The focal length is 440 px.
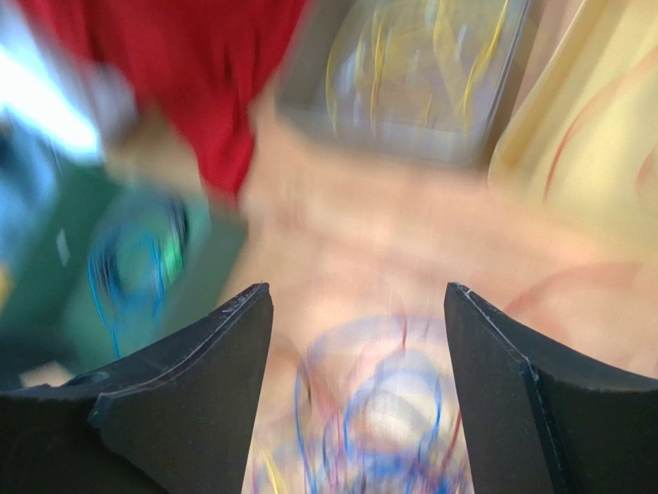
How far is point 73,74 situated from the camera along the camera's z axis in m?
0.353

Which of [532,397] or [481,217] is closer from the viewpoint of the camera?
[532,397]

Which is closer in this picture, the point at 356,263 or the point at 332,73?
the point at 356,263

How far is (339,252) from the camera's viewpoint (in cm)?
37.0

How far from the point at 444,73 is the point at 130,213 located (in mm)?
349

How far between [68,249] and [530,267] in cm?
45.0

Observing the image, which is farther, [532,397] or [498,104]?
[498,104]

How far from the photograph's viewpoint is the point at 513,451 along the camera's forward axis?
0.263 ft

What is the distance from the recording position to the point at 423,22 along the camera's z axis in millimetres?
393

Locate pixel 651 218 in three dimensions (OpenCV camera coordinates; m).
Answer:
(0.212, -0.019, 0.275)

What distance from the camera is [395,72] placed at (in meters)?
0.392

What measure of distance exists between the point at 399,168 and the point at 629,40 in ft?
0.638

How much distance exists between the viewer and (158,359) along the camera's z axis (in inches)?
3.46

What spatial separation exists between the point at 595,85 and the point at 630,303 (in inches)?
6.40

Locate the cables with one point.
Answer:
(388,412)

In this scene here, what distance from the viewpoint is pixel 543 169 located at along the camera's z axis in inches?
12.33

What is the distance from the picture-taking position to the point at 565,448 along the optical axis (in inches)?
2.31

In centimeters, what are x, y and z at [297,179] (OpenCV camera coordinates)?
(-2.8, -6.2, 40.9)
